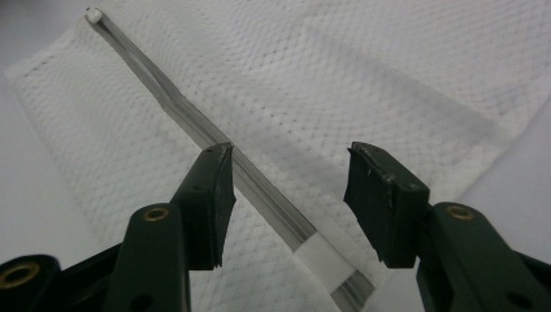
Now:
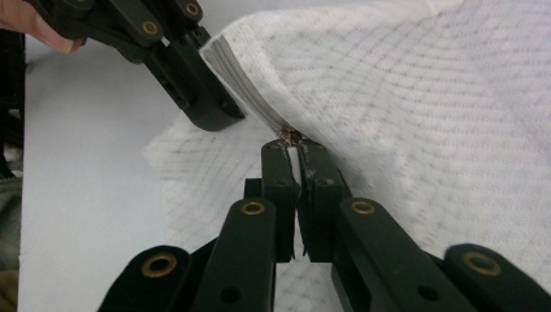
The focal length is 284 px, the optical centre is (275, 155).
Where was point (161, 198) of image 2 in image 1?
[22, 79]
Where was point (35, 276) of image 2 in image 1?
out of view
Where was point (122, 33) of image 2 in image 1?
moved
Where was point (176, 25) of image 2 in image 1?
moved
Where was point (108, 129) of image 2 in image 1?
out of view
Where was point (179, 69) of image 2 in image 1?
moved
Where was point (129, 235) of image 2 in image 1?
[0, 107]
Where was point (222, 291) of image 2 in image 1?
on the gripper
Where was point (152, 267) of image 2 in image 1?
on the gripper
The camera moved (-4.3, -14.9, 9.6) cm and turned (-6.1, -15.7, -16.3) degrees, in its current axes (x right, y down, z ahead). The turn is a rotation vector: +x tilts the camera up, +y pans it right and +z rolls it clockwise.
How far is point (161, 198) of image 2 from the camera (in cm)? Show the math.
In image 1: (22, 79)
Lens distortion: small
Without the rotation = (22, 79) rotated by (6.1, 15.7, 16.3) degrees = (158, 11)
Parallax in y = 11 − 198 = -187 px
Pixels from centre = 11 − 155 = -144 px
Depth = (focal length × move down − pixels from centre × move ahead) / parallax = (284 × (-14.9) − (-144) × 9.6) / (-187) = (-4231.6 − (-1382.4)) / (-187) = -2849.2 / (-187) = 15.2 cm
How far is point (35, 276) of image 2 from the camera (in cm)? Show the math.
In image 1: out of view, so can't triangulate
Estimated depth ≈ 15.4 cm
